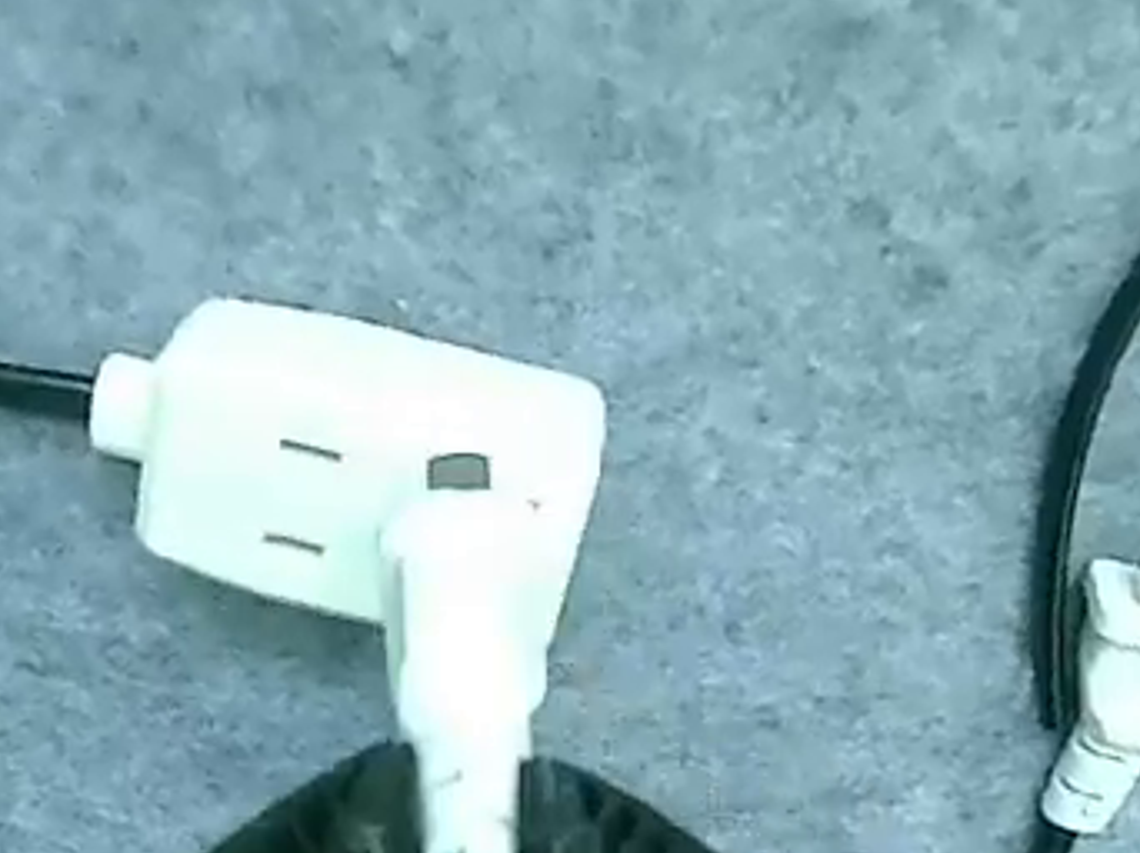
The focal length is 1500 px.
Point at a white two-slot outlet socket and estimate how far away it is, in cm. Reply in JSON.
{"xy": [285, 428], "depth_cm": 16.5}
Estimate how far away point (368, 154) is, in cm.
16.7
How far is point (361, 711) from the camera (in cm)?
20.1
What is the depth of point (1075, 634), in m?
0.196
